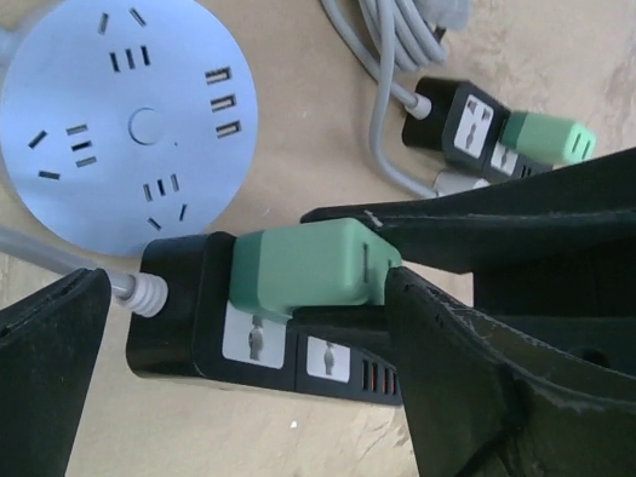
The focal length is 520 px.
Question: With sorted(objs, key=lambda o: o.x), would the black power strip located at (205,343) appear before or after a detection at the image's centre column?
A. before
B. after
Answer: A. before

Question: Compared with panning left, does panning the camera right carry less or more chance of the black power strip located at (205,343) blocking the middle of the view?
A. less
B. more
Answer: A. less

